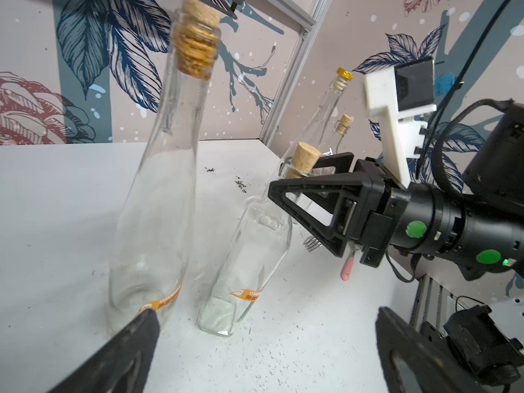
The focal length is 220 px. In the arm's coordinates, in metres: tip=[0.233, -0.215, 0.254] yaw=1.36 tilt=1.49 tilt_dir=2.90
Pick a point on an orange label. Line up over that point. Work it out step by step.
Orange label: pixel (246, 296)
Spot straight below the gripper: below the picture
Offset right in the picture ≈ 0.033 m
Offset up in the picture ≈ 0.101 m
Picture right, in the arm's axes = (cos(yaw), sin(yaw)) = (cos(1.36), sin(1.36)) = (0.209, 0.978)
Picture up, in the arm's axes = (-sin(yaw), cos(yaw)) = (-0.978, 0.209)
Move = offset right · picture right + offset up · picture up = 0.033 · (0.209, 0.978) + 0.101 · (-0.978, 0.209) = (-0.092, 0.053) m
Target = tip + move = (0.233, -0.215) + (-0.092, 0.053) = (0.141, -0.162) m
Length of the move = √((-0.092)² + 0.053²) = 0.106 m
Lined up before the move (within 0.02 m)? 0.106 ≥ 0.02, so no
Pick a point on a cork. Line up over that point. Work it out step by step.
Cork: pixel (304, 160)
Spot straight below the gripper: below the picture
Offset right in the picture ≈ 0.025 m
Offset up in the picture ≈ 0.118 m
Picture right, in the arm's axes = (cos(yaw), sin(yaw)) = (cos(1.36), sin(1.36)) = (0.209, 0.978)
Picture up, in the arm's axes = (-sin(yaw), cos(yaw)) = (-0.978, 0.209)
Move = offset right · picture right + offset up · picture up = 0.025 · (0.209, 0.978) + 0.118 · (-0.978, 0.209) = (-0.110, 0.049) m
Target = tip + move = (0.233, -0.215) + (-0.110, 0.049) = (0.123, -0.166) m
Length of the move = √((-0.110)² + 0.049²) = 0.120 m
Lined up before the move (within 0.02 m)? 0.120 ≥ 0.02, so no
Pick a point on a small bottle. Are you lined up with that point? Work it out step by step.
Small bottle: pixel (248, 258)
Spot straight below the gripper: below the picture
Offset right in the picture ≈ 0.015 m
Offset up in the picture ≈ 0.102 m
Picture right, in the arm's axes = (cos(yaw), sin(yaw)) = (cos(1.36), sin(1.36)) = (0.209, 0.978)
Picture up, in the arm's axes = (-sin(yaw), cos(yaw)) = (-0.978, 0.209)
Move = offset right · picture right + offset up · picture up = 0.015 · (0.209, 0.978) + 0.102 · (-0.978, 0.209) = (-0.097, 0.036) m
Target = tip + move = (0.233, -0.215) + (-0.097, 0.036) = (0.136, -0.179) m
Length of the move = √((-0.097)² + 0.036²) = 0.103 m
Lined up (within 0.02 m)? 0.103 ≥ 0.02, so no
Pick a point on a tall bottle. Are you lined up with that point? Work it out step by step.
Tall bottle: pixel (156, 204)
Spot straight below the gripper: below the picture
Offset right in the picture ≈ -0.074 m
Offset up in the picture ≈ 0.083 m
Picture right, in the arm's axes = (cos(yaw), sin(yaw)) = (cos(1.36), sin(1.36)) = (0.209, 0.978)
Picture up, in the arm's axes = (-sin(yaw), cos(yaw)) = (-0.978, 0.209)
Move = offset right · picture right + offset up · picture up = -0.074 · (0.209, 0.978) + 0.083 · (-0.978, 0.209) = (-0.097, -0.055) m
Target = tip + move = (0.233, -0.215) + (-0.097, -0.055) = (0.136, -0.270) m
Length of the move = √((-0.097)² + (-0.055)²) = 0.112 m
Lined up (within 0.02 m)? 0.112 ≥ 0.02, so no
